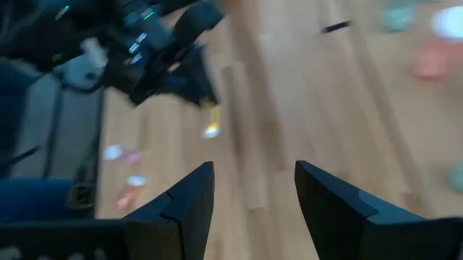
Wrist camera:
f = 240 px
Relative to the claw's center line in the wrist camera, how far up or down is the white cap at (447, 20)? Up: 70 mm
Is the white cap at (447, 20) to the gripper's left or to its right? Right
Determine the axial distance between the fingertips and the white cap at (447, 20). About 80 mm
